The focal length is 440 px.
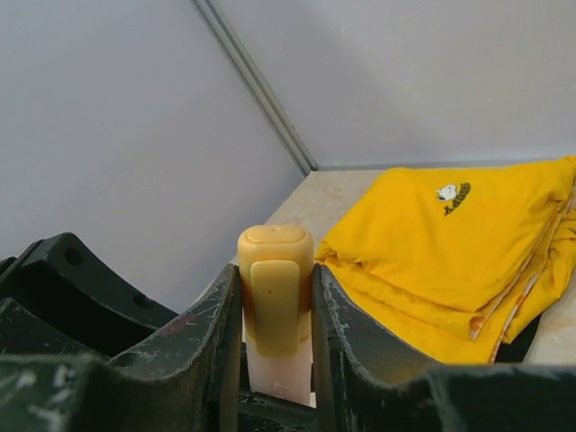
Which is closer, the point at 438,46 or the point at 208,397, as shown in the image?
the point at 208,397

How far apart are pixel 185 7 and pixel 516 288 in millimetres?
738

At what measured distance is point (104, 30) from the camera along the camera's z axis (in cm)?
73.4

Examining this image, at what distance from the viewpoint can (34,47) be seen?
67.4cm

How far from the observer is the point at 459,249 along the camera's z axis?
1.611 feet

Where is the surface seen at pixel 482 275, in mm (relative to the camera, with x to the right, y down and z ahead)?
(204, 63, 453)

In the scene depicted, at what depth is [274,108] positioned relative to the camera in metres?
0.926

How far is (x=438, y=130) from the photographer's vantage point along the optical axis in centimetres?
70.7

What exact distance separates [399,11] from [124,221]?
22.10 inches

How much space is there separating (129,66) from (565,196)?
2.277 ft

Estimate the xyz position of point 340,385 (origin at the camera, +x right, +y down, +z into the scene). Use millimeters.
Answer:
(9, 28, 72)

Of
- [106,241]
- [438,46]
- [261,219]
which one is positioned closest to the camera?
[438,46]

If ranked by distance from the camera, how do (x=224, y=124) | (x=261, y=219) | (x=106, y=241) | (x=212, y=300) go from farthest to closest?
(x=261, y=219) > (x=224, y=124) > (x=106, y=241) > (x=212, y=300)

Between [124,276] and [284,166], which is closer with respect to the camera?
[124,276]

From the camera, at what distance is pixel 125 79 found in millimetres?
759

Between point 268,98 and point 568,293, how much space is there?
2.198 feet

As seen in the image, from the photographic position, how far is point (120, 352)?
170 mm

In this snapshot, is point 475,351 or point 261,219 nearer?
point 475,351

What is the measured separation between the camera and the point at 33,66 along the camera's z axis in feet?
2.215

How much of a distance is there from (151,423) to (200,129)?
839mm

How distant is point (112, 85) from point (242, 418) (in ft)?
2.362

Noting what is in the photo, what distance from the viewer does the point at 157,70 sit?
0.792m

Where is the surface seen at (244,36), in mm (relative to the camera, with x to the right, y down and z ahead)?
(-84, -350, 845)
